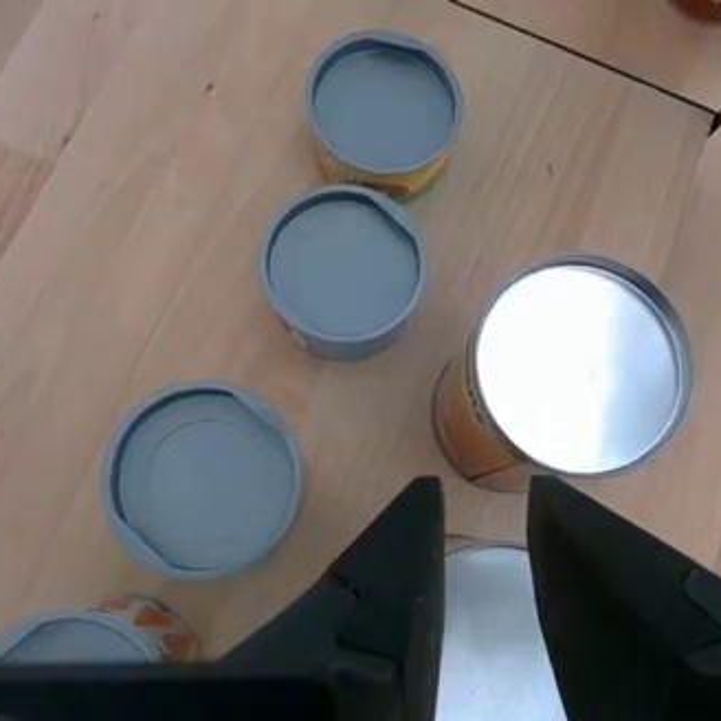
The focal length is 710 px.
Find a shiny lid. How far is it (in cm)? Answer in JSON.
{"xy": [579, 368], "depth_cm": 21.2}
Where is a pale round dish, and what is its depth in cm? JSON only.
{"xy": [491, 658], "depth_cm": 19.4}
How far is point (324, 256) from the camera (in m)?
0.281
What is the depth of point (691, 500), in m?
0.354
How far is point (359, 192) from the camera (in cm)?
28.1
